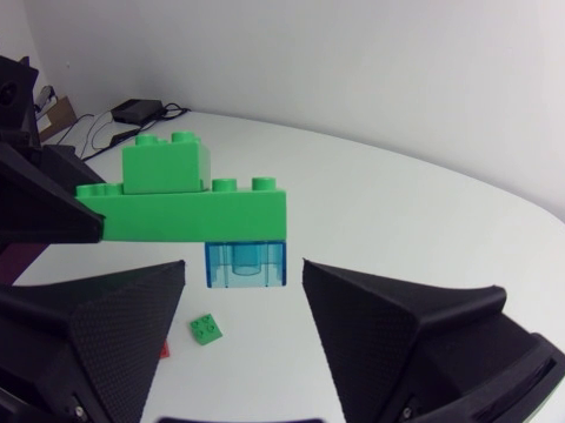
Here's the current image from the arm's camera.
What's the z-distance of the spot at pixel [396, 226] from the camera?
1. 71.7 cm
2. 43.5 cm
2. 43.5 cm
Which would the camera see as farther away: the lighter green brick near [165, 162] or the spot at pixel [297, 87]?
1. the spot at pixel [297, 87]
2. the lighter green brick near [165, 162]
1. the spot at pixel [297, 87]
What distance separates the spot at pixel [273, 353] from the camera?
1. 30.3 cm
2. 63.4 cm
1. 30.3 cm
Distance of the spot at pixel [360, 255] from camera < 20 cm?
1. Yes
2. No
2. No
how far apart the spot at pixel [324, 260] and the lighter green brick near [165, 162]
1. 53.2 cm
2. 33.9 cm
2. 33.9 cm
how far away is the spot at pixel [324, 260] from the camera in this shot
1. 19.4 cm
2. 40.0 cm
2. 40.0 cm
